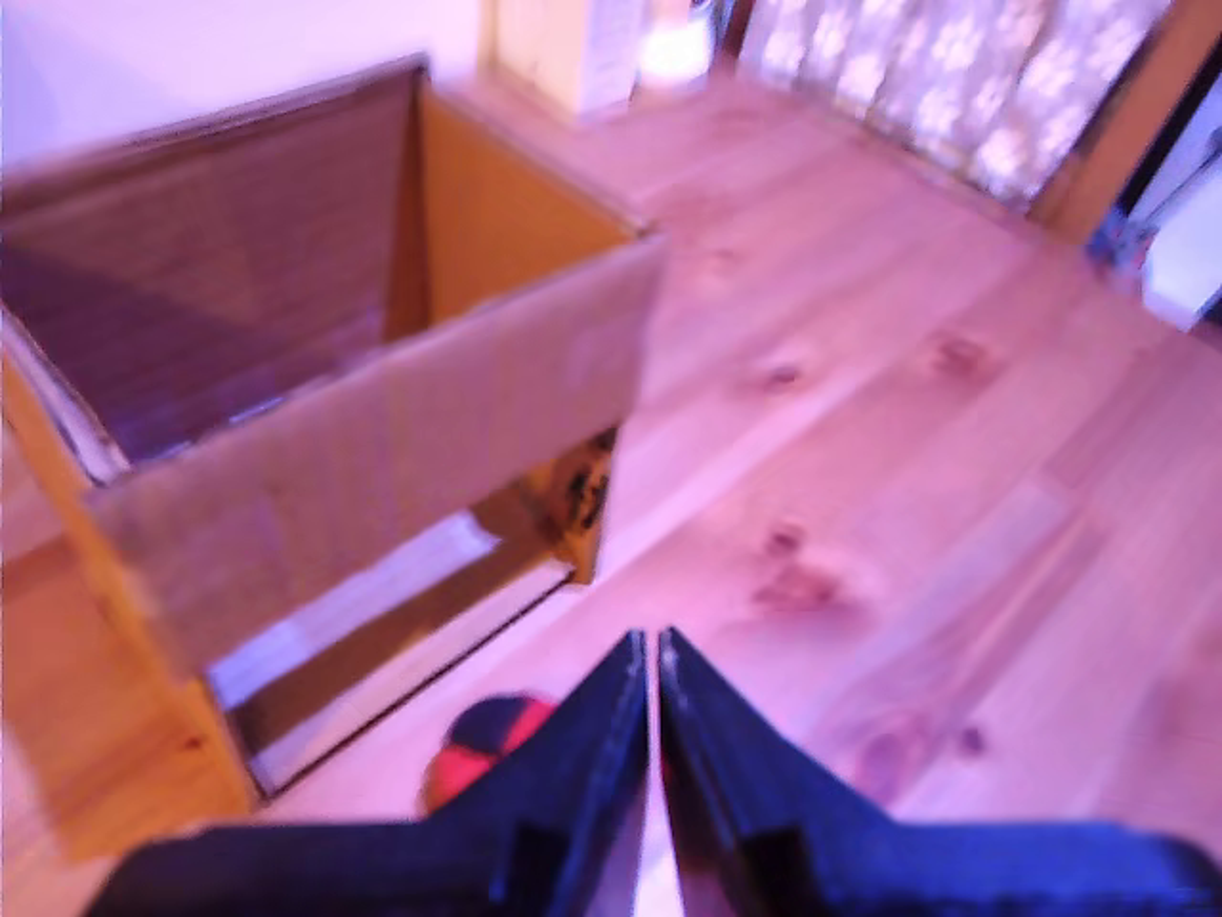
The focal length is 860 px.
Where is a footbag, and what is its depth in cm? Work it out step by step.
Location: (482, 747)
Edges: (422, 784), (533, 695)
Span in pixels = sqrt((533 - 422)^2 + (784 - 695)^2) = 142 px
Actual span ≈ 4.6 cm
Depth = focal length * actual span / span in pixels = 860 * 4.6 / 142 = 27.9 cm
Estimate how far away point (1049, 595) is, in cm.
38.7
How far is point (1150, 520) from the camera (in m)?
0.423
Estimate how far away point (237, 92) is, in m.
0.510
